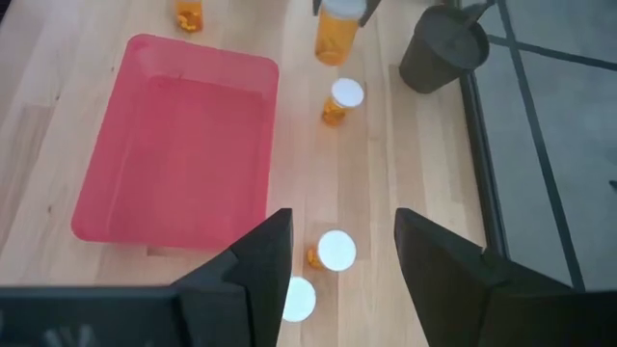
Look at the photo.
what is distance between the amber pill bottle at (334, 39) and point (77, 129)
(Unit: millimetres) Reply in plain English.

The 3D distance between the amber pill bottle at (334, 39) and point (77, 129) comes to 336 mm.

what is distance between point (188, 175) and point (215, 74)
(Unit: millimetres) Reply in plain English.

The 3D distance between point (188, 175) and point (215, 74) comes to 149 mm.

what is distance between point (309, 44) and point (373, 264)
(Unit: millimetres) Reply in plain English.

The 3D distance between point (309, 44) and point (373, 264) comes to 364 mm.

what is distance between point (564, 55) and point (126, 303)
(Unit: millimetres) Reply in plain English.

The 3D distance between point (564, 55) and point (126, 303) comes to 2772 mm.

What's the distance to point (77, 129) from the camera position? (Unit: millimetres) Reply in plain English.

From the viewpoint of this photo, point (77, 129) is 391 mm away.

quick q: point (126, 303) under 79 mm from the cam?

yes

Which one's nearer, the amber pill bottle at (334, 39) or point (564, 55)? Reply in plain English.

In this photo, of the amber pill bottle at (334, 39) and point (564, 55), the one closer to the camera is the amber pill bottle at (334, 39).

